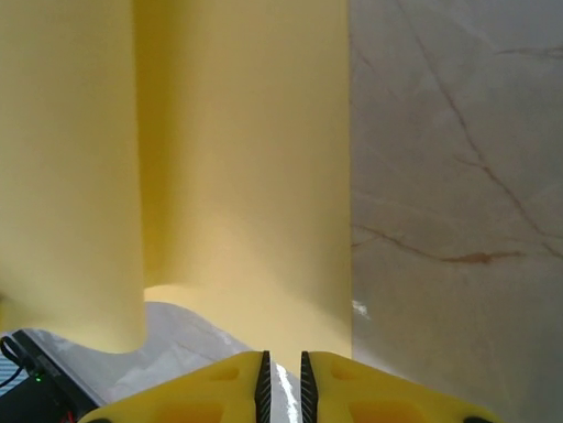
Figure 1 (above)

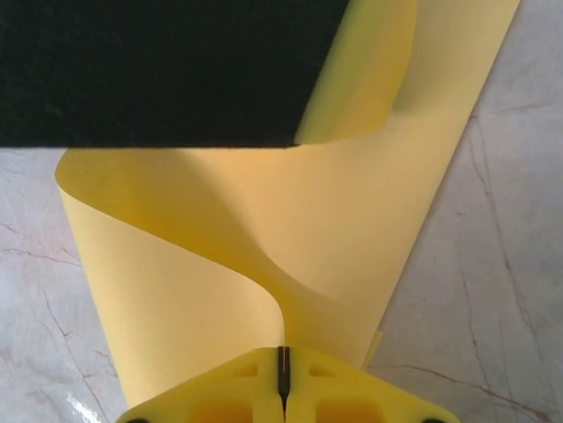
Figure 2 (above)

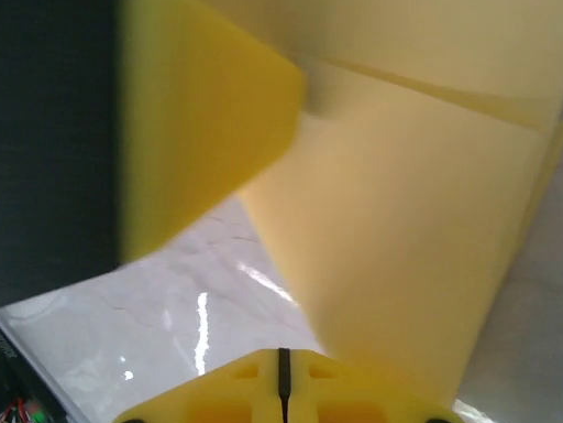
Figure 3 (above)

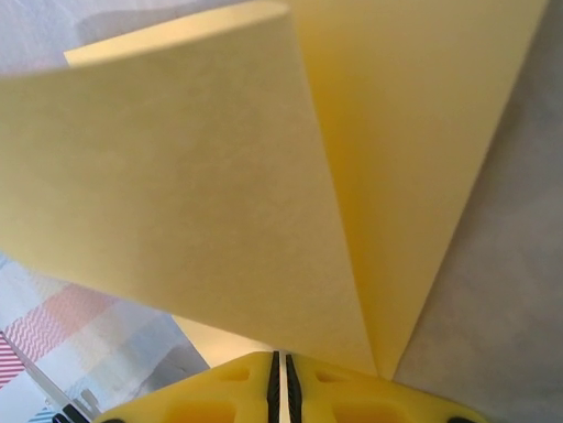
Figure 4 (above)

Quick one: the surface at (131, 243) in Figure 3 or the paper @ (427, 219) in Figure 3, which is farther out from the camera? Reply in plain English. Of the paper @ (427, 219) in Figure 3 and the surface at (131, 243) in Figure 3, the one farther from the camera is the paper @ (427, 219) in Figure 3.
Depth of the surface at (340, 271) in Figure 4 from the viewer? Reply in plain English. The camera sees the surface at (340, 271) in Figure 4 at a depth of 6.9 centimetres.
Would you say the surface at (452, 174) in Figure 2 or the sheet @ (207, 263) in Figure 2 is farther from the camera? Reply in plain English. From the camera's viewpoint, the farther of the surface at (452, 174) in Figure 2 and the sheet @ (207, 263) in Figure 2 is the sheet @ (207, 263) in Figure 2.
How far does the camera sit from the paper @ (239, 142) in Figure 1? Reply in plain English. From the lens, the paper @ (239, 142) in Figure 1 is about 9.2 centimetres away.
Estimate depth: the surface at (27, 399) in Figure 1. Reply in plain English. The surface at (27, 399) in Figure 1 is at a depth of 42.1 centimetres.
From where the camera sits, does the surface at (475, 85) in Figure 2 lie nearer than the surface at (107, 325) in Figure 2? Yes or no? Yes
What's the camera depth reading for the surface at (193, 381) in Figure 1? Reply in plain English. The surface at (193, 381) in Figure 1 sits 7.5 centimetres from the camera.
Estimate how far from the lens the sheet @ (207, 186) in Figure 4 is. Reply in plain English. Looking through the camera, the sheet @ (207, 186) in Figure 4 is about 6.8 centimetres away.
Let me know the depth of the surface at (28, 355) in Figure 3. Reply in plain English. Looking through the camera, the surface at (28, 355) in Figure 3 is about 36.2 centimetres away.
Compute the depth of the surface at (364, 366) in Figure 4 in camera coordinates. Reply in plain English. Relative to the camera, the surface at (364, 366) in Figure 4 sits at a depth of 7.7 centimetres.
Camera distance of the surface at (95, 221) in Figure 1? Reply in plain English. The surface at (95, 221) in Figure 1 sits 9.9 centimetres from the camera.
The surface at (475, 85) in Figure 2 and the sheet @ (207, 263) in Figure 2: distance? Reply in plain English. Measured point to point, the surface at (475, 85) in Figure 2 and the sheet @ (207, 263) in Figure 2 are 7.3 centimetres apart.
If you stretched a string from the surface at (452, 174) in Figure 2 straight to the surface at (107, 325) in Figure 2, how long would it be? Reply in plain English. Straight-line distance, the surface at (452, 174) in Figure 2 to the surface at (107, 325) in Figure 2: 10.2 centimetres.
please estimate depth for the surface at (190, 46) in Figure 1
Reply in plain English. From the lens, the surface at (190, 46) in Figure 1 is about 8.8 centimetres away.
